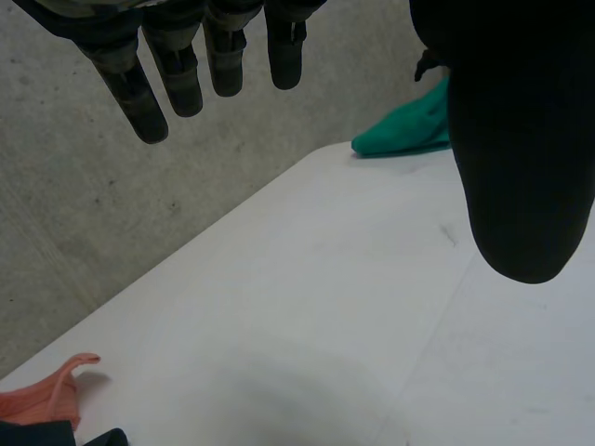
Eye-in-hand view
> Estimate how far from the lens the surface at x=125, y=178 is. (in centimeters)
64.3cm
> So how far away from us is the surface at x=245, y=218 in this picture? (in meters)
0.700m
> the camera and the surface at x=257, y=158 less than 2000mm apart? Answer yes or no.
yes
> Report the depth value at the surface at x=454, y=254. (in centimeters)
35.2cm
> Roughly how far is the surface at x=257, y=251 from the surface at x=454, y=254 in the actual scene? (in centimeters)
28.4cm
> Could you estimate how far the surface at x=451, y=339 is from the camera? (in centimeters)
26.6cm
